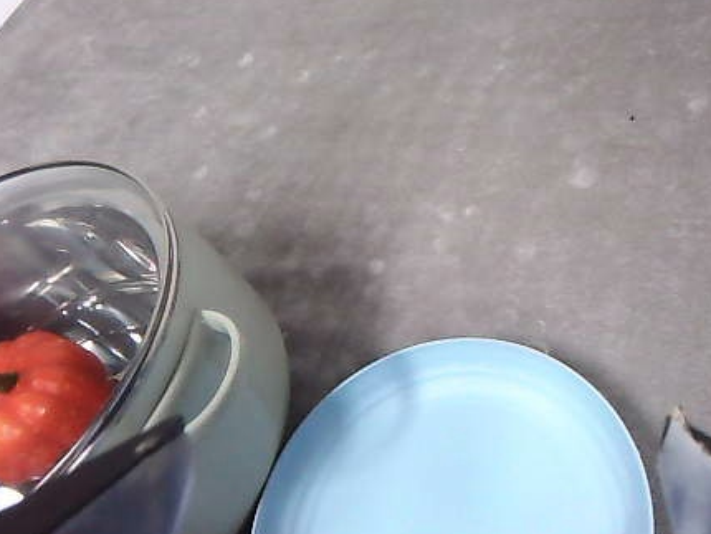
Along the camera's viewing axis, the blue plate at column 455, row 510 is 0.37m out.
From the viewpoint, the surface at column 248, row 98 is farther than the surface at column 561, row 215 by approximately 0.21m.
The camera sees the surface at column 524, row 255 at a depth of 0.45m.
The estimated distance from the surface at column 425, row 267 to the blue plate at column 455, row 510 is 0.16m.
